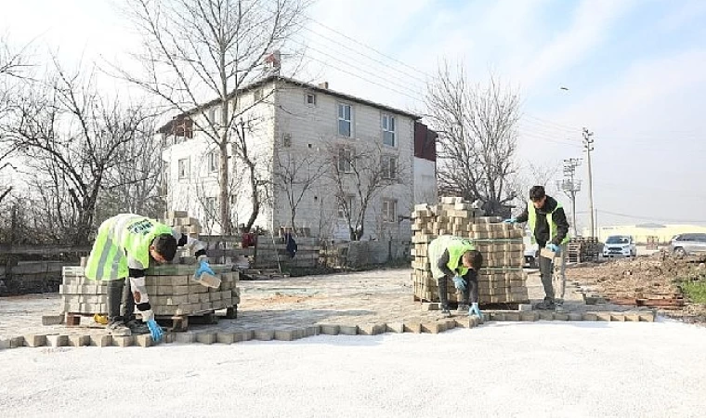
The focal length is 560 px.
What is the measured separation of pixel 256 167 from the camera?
27.4 m

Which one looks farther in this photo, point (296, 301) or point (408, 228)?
point (408, 228)

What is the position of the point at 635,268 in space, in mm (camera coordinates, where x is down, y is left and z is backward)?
(1756, -8288, -16359)

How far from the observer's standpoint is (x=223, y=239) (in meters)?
18.9

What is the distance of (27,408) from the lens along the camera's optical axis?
4023 millimetres

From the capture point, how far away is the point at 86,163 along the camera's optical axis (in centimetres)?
1738

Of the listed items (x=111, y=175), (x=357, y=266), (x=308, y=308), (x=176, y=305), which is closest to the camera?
(x=176, y=305)

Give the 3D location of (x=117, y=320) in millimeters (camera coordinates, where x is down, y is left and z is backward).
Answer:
(1322, 2781, -6594)

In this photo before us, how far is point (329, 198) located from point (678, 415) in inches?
1024

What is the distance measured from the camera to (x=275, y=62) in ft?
71.9

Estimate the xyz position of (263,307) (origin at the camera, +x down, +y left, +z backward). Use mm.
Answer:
(1729, 1567, -9758)

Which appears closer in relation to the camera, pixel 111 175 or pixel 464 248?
pixel 464 248

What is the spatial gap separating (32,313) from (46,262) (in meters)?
5.72

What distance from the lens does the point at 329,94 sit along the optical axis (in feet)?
96.9

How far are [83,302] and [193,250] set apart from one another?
1592mm

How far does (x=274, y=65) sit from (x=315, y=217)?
9174 millimetres

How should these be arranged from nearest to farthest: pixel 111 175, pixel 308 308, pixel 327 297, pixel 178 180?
pixel 308 308
pixel 327 297
pixel 111 175
pixel 178 180

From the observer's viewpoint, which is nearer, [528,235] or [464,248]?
[464,248]

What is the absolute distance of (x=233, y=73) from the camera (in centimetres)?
2148

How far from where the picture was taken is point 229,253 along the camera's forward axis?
62.0ft

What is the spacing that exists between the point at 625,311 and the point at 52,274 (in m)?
13.6

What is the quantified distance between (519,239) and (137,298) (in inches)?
223

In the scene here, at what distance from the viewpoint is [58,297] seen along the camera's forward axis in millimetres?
13023
